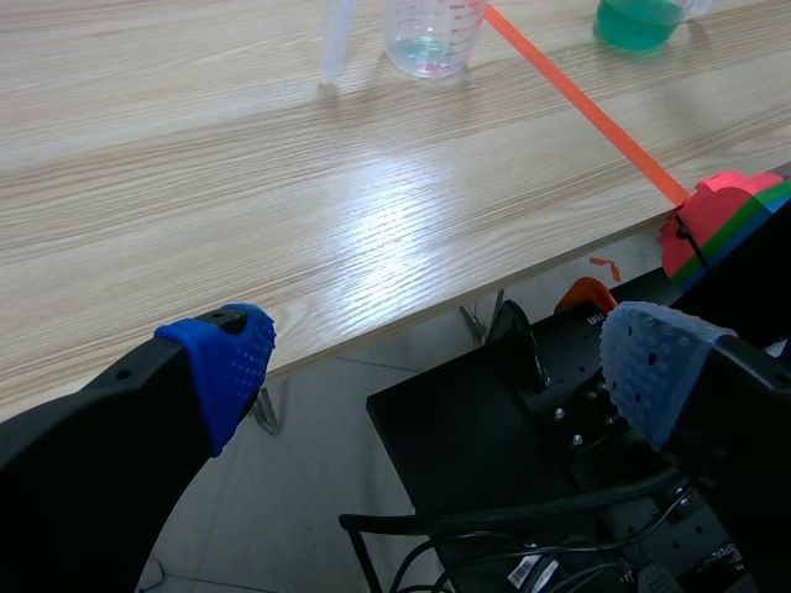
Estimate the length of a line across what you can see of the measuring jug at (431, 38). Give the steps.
True span ≈ 7.2 cm
Edge pixels: (386, 38), (475, 38)
Span in pixels = 475 − 386 = 89 px
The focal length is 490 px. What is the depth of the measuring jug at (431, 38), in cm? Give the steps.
Depth = focal length × true span / span in pixels = 490 × 7.2 / 89 = 39.6 cm
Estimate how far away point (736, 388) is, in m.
0.08
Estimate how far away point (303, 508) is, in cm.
88.7
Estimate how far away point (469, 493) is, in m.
0.46
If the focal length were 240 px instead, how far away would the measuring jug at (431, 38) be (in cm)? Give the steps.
Depth = focal length × true span / span in pixels = 240 × 7.2 / 89 = 19.4 cm
